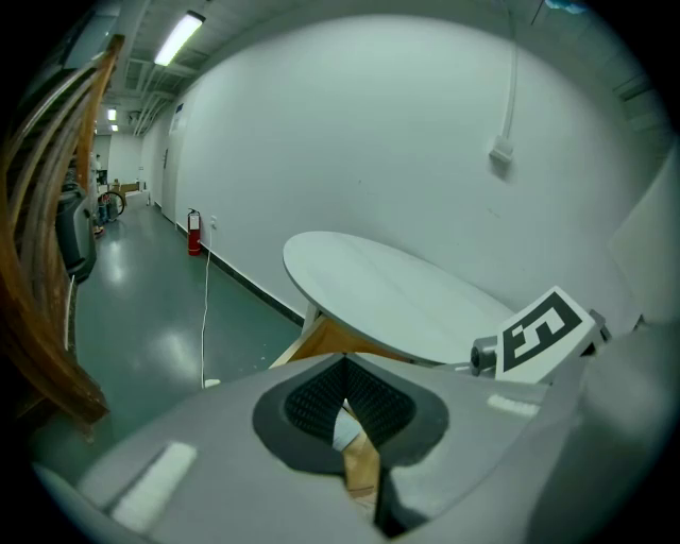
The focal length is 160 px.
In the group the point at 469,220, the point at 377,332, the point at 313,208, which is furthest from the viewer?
the point at 313,208

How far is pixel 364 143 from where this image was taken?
0.599m

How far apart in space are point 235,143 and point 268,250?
857 millimetres

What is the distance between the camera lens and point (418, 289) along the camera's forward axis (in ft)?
1.132

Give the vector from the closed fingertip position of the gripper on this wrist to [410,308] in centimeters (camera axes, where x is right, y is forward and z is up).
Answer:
(10.7, 14.7, -0.6)

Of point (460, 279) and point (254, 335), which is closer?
point (460, 279)

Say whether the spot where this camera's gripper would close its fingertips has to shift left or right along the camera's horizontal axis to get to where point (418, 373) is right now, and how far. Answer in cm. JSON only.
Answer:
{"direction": "right", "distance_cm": 2.9}

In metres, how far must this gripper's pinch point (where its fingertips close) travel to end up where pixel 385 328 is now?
0.094

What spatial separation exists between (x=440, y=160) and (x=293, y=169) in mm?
712

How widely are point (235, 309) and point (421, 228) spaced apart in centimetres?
123.0

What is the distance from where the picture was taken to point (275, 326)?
100.1 centimetres

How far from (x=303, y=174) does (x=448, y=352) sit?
913 mm

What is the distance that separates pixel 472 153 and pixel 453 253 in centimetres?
43.1

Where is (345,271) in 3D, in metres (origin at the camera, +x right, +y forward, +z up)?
(0.006, 0.306, 0.004)

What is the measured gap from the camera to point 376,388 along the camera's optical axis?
0.232 feet

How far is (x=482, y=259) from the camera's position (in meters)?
0.560

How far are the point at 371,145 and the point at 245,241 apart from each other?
1015 millimetres

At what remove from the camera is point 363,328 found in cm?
17.9

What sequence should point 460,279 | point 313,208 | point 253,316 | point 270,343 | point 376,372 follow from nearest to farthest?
1. point 376,372
2. point 460,279
3. point 313,208
4. point 270,343
5. point 253,316

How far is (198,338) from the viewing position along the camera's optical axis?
71.5cm

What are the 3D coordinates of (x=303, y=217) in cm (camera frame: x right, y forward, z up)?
(-21.2, 82.5, 30.5)

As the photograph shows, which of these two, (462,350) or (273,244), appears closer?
(462,350)

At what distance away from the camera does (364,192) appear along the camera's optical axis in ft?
2.203

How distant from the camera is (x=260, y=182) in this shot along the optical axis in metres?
0.861

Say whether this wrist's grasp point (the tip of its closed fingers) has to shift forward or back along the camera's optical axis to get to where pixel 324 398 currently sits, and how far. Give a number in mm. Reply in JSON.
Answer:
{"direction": "back", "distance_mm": 30}

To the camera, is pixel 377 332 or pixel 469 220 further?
pixel 469 220

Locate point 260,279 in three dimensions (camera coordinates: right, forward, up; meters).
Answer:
(-0.606, 1.113, -0.047)
